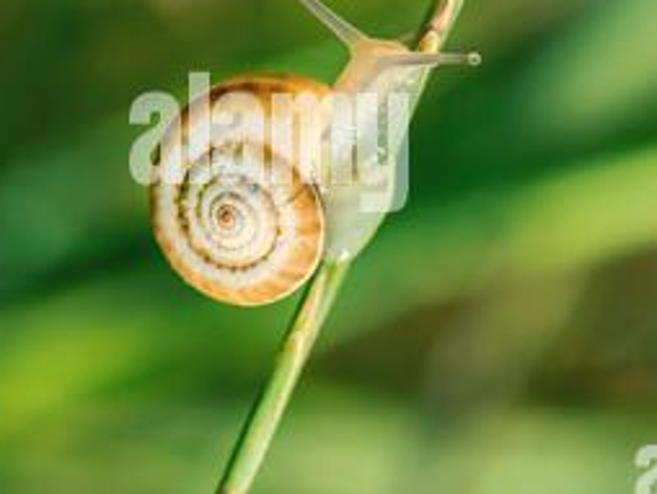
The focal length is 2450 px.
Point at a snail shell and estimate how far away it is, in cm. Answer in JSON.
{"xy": [244, 190], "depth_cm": 17.5}
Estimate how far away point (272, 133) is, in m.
0.176
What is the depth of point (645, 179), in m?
0.227
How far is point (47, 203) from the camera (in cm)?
23.9
